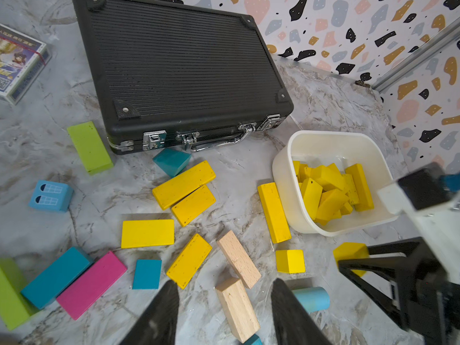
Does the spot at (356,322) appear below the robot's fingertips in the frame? Yes.
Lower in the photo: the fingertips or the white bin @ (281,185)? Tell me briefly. In the photo, the fingertips appear lower than the white bin @ (281,185).
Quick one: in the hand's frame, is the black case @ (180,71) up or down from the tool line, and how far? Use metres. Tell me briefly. Move the gripper 0.092 meters up.
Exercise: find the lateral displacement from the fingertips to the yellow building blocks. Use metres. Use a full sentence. The side offset from the fingertips to the yellow building blocks works out to 0.178 meters to the right.
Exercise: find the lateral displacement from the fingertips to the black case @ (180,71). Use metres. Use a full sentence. The side offset from the fingertips to the black case works out to 0.064 meters to the left.
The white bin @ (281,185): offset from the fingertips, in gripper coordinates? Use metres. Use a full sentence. You'd move 0.092 meters to the right, 0.063 meters down and 0.216 meters forward.
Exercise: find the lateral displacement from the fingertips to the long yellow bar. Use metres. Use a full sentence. The side offset from the fingertips to the long yellow bar works out to 0.079 meters to the right.
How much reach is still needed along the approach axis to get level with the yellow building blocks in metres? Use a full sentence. Along the tool axis, the yellow building blocks sits beyond the tool tip by 0.214 meters.
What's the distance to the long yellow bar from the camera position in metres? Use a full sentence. From where the picture was taken, the long yellow bar is about 0.315 meters away.
